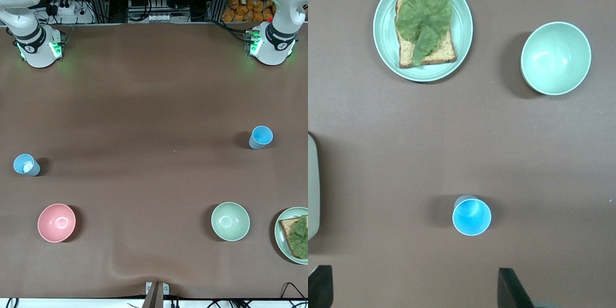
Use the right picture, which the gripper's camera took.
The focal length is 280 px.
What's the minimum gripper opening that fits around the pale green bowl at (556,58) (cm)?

13.4

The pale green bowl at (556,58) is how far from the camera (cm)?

57.7

